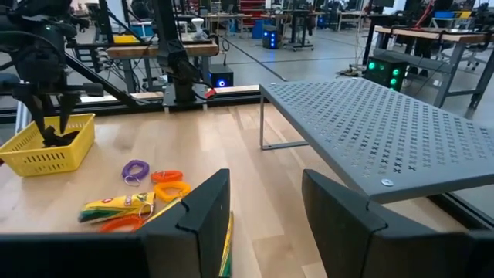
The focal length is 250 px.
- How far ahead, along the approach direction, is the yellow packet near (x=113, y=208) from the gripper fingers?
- 7.5 in in the pointing direction.
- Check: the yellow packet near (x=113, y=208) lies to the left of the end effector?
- yes
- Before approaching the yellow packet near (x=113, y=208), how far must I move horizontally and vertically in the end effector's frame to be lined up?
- It's 7.6 in left and 6.2 in down in the gripper's frame.
